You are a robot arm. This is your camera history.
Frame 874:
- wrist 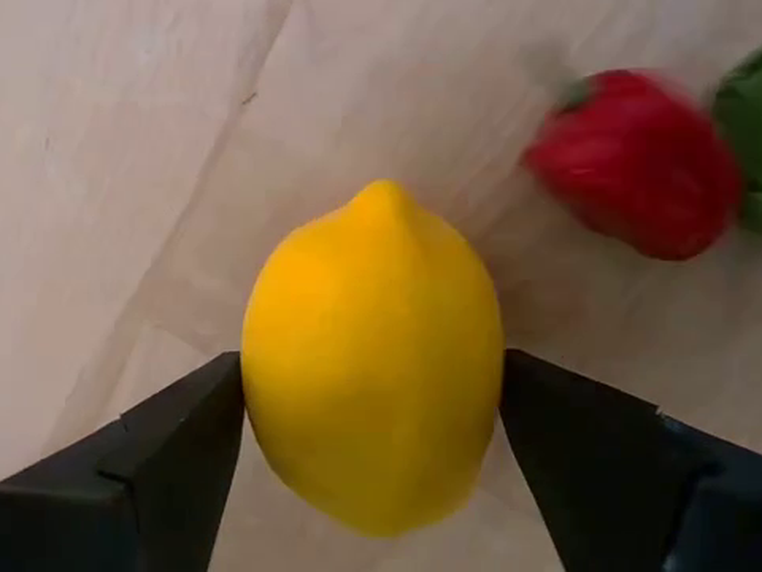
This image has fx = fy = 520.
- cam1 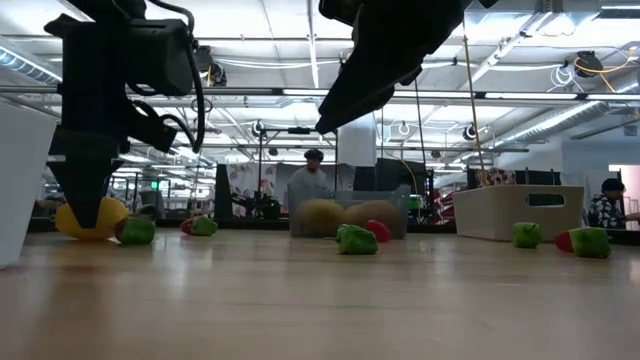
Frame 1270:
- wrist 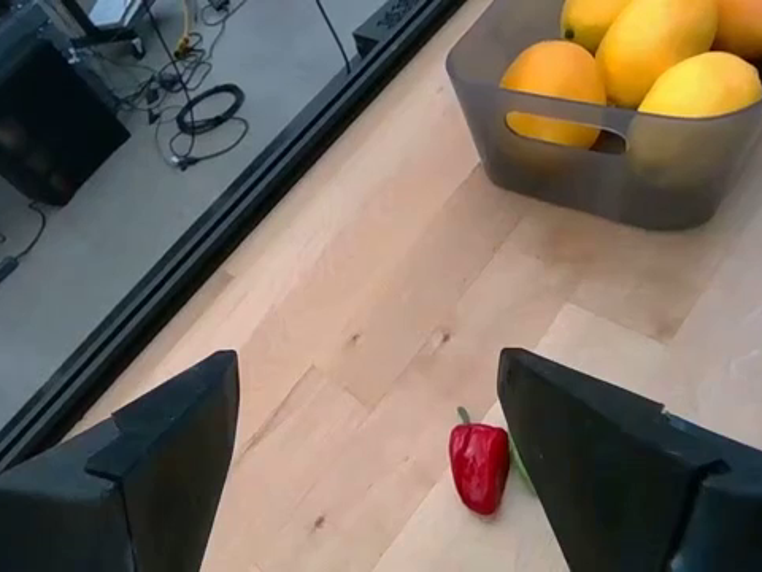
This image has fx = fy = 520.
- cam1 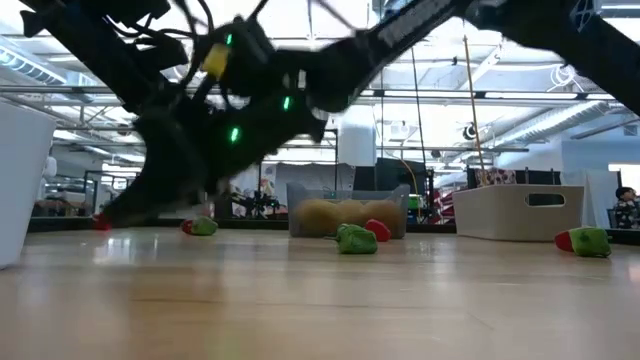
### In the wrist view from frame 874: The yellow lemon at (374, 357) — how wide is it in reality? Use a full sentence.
The physical width of the yellow lemon at (374, 357) comes out to 4.8 centimeters.

